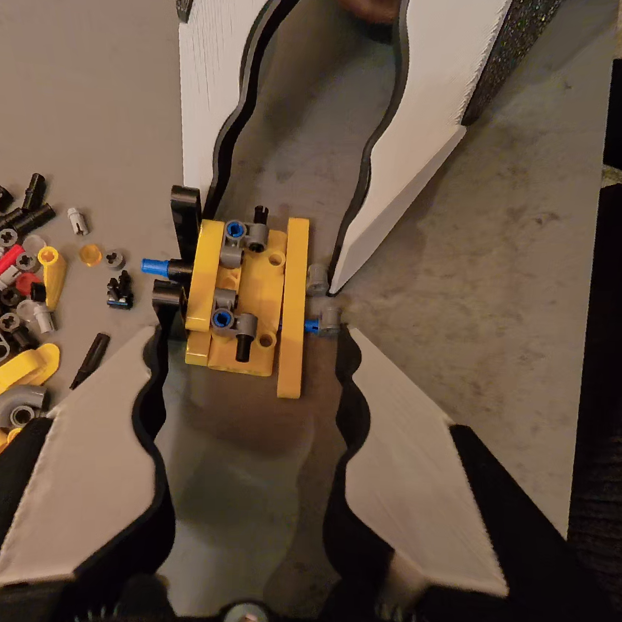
**Question:** How far does pixel x=225, y=33 lie from the point of view of this shot, in centimetres?
**Answer:** 12.5 cm.

**Question:** How far does pixel x=96, y=591 lie from the point of view of this shot, in centimetres?
**Answer:** 5.3 cm.

**Question:** How far does pixel x=142, y=247 lie from the point of view of this shot, in centimetres?
**Answer:** 15.7 cm.

**Question:** How far does pixel x=324, y=244 lie from the point of view of this shot, in centimetres?
**Answer:** 17.2 cm.

**Question:** How far does pixel x=403, y=304 lie from the point of view of this shot, in centimetres?
**Answer:** 16.9 cm.

**Question:** How far does pixel x=351, y=79 lie from the point of view of this shot, in centimetres?
**Answer:** 20.3 cm.

**Question:** What distance separates pixel x=128, y=241 from the camera, in centimetres?
**Answer:** 15.7 cm.

